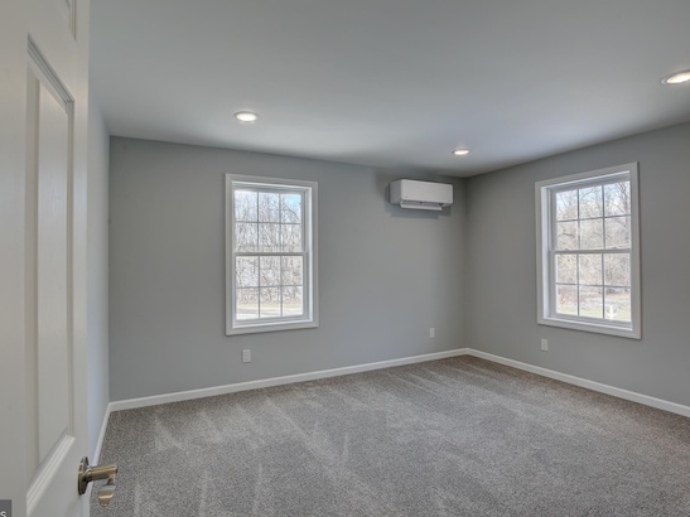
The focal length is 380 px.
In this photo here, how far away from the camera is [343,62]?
2226mm

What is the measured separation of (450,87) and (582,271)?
2775mm

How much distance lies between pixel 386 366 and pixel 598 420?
220cm

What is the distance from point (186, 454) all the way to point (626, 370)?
3945mm

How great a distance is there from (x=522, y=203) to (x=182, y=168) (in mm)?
3862

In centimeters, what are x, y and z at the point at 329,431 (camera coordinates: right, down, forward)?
(-12, 136, 298)

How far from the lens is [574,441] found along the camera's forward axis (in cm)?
287

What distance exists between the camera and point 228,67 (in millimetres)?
2238

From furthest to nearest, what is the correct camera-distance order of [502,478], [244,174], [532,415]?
[244,174]
[532,415]
[502,478]

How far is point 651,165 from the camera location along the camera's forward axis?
3.58 m

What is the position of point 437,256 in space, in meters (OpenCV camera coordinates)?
(1.23, -0.03, 5.23)

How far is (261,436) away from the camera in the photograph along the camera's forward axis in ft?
9.45

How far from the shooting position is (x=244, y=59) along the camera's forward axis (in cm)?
216

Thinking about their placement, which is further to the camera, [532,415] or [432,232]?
[432,232]

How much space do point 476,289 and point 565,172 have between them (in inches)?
72.3

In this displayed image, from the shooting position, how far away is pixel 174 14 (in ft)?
5.74

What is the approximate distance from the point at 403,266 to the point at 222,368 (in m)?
2.51

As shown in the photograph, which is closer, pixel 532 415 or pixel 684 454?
pixel 684 454

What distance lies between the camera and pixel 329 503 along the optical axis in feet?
6.90

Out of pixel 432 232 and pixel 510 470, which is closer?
pixel 510 470

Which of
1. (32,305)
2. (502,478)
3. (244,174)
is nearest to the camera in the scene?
(32,305)

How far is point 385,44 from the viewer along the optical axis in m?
2.06

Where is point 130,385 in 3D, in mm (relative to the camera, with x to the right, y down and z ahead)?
(-1958, 1155, 3387)
